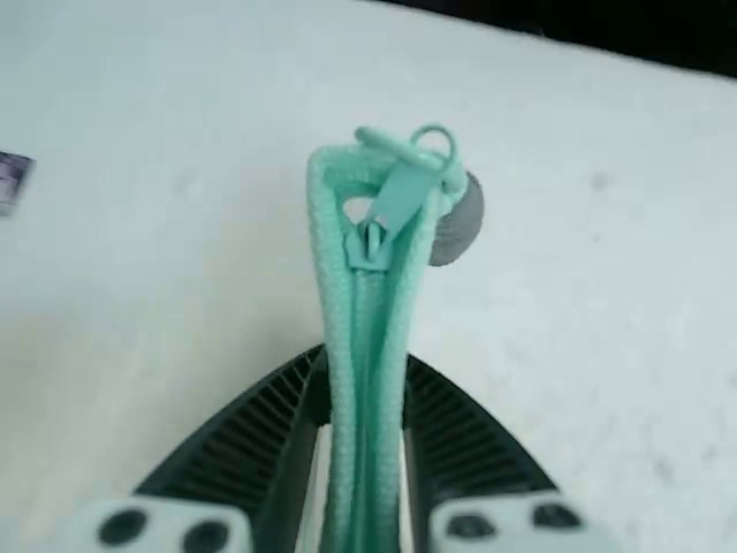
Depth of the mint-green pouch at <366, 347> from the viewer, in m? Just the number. 0.129
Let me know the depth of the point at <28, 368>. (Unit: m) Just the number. 0.320
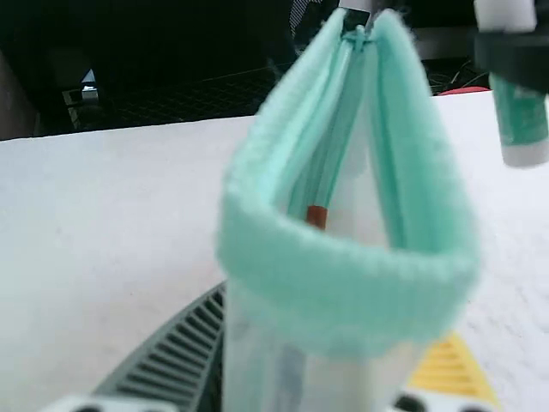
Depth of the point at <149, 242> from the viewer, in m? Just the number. 0.316
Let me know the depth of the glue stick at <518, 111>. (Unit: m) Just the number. 0.161
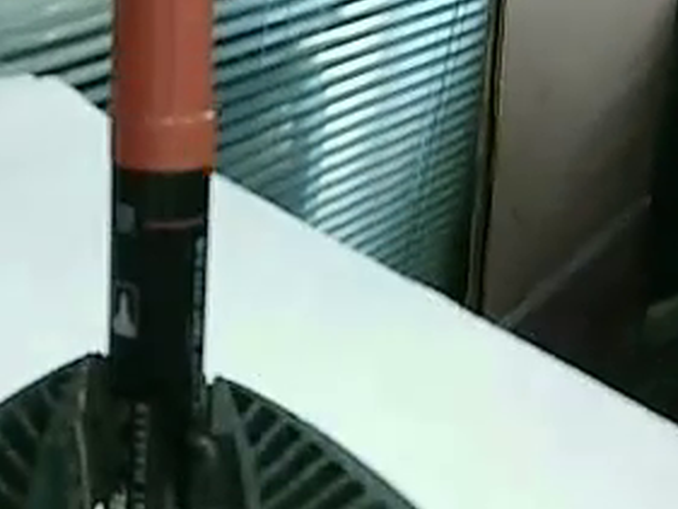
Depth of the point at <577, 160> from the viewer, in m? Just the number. 1.211
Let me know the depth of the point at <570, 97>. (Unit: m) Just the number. 1.152
